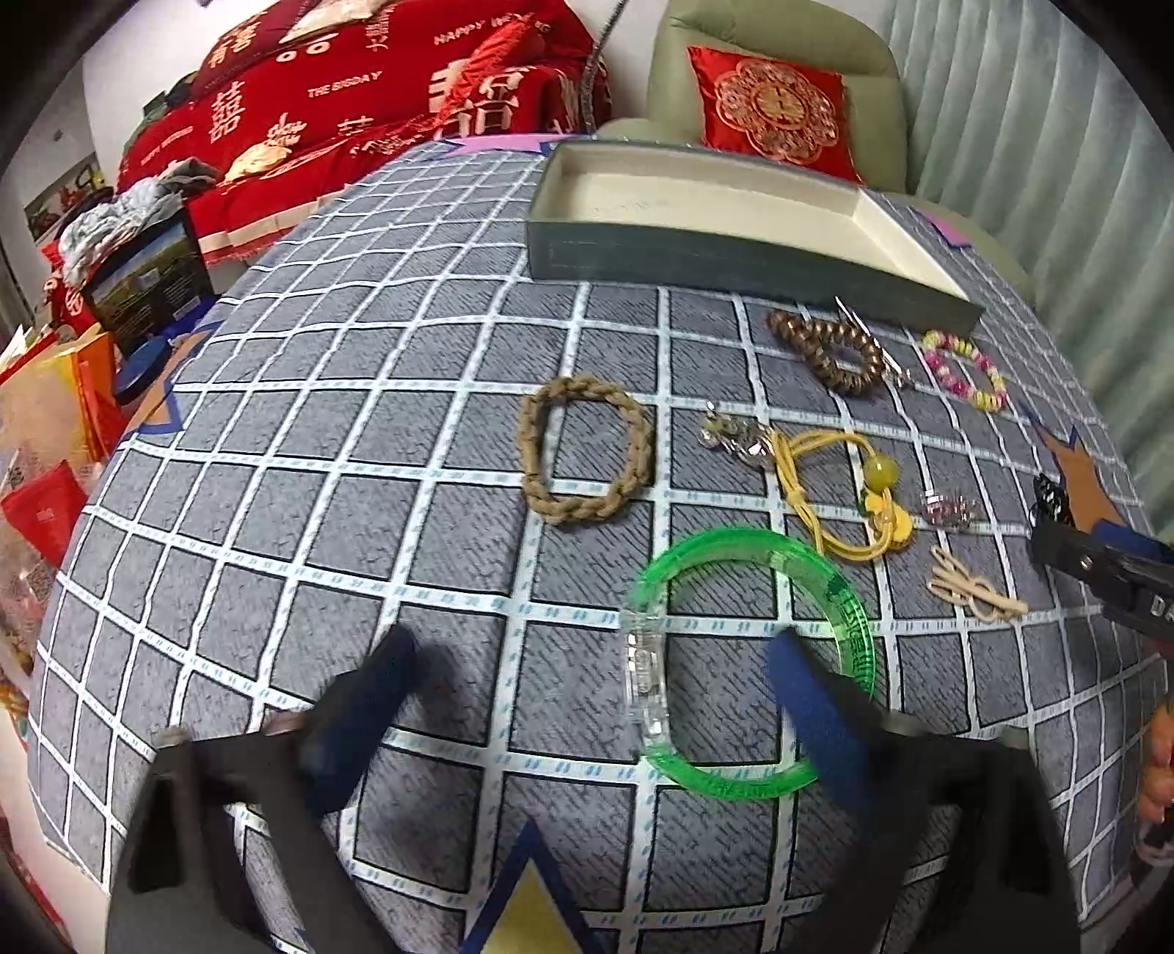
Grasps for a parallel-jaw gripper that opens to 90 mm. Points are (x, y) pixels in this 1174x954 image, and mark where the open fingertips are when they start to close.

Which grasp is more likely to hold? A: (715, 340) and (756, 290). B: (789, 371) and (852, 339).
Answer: B

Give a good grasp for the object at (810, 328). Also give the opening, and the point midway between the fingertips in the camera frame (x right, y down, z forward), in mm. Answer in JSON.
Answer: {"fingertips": [[746, 314], [895, 400]], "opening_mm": 83, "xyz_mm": [108, -70, 186]}

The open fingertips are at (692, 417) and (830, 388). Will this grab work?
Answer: No

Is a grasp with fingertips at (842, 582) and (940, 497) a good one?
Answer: No

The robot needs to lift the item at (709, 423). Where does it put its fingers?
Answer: [[737, 502], [872, 441]]

